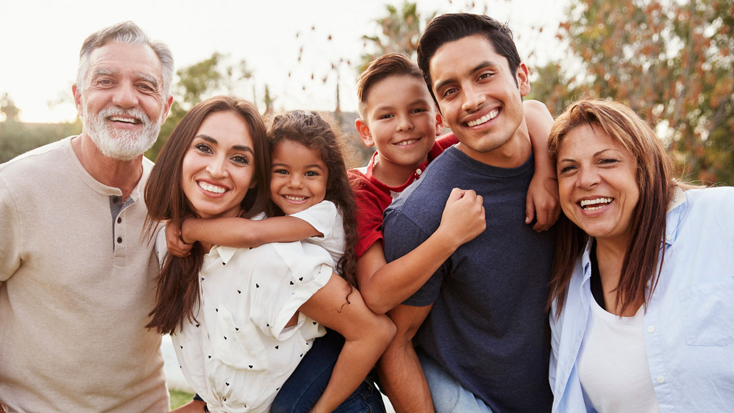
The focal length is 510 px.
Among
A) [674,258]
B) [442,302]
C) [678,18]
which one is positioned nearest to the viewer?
[674,258]

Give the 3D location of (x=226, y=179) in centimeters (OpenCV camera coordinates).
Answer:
(-70, -14, 256)

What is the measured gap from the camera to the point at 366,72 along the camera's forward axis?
327 cm

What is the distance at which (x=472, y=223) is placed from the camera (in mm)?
2410

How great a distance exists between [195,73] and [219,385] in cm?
2639

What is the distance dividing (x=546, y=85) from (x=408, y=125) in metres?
10.1

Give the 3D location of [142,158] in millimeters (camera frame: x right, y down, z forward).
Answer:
(-1508, -322, 3441)

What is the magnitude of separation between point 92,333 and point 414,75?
244cm

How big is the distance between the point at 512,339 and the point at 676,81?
1171 centimetres

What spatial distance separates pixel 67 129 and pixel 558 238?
75.8ft

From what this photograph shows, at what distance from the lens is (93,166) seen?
10.1 feet

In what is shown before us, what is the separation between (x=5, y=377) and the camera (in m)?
2.97

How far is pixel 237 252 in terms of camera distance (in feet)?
8.13

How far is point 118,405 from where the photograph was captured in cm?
311

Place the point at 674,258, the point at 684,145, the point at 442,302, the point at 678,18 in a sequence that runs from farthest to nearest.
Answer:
the point at 684,145 > the point at 678,18 > the point at 442,302 > the point at 674,258

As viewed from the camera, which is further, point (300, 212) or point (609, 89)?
point (609, 89)

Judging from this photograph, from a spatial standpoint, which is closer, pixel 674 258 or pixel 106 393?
pixel 674 258

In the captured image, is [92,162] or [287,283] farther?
[92,162]

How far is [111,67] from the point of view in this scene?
123 inches

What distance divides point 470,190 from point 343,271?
0.76m

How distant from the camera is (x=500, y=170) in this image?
8.68ft

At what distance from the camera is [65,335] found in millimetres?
2932

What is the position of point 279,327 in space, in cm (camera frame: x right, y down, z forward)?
(-40, 55, 232)
